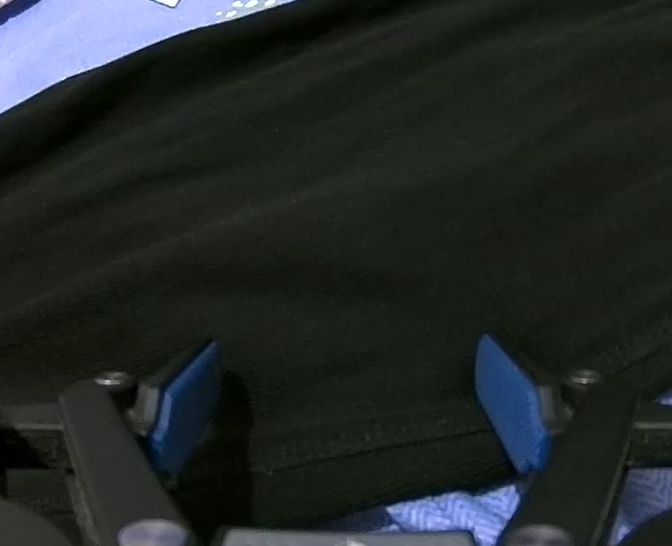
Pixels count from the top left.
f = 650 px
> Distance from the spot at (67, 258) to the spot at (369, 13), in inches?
Somewhere around 5.7 in.
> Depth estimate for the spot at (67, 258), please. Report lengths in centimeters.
Looks like 21.7 cm.
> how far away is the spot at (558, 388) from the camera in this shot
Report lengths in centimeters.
Around 9.6 cm.
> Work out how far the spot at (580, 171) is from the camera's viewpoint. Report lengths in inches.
Close to 6.6 in.
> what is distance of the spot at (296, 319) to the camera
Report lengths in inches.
I'd estimate 6.8 in.
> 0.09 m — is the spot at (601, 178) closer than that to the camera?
no
